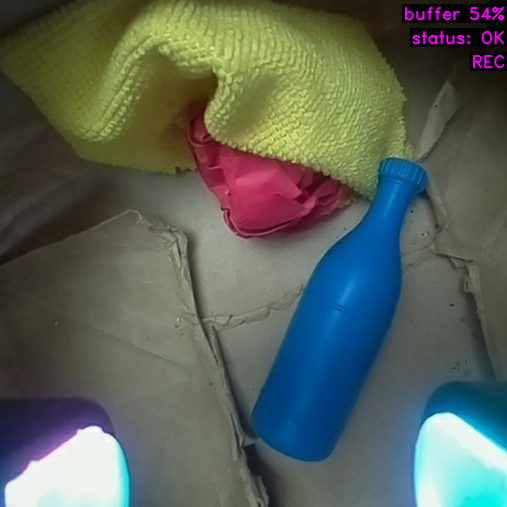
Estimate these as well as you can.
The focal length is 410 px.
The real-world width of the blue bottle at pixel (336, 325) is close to 34 millimeters.
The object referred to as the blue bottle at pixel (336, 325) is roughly 117 millimeters long.
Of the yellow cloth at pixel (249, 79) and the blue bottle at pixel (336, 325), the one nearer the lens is the yellow cloth.
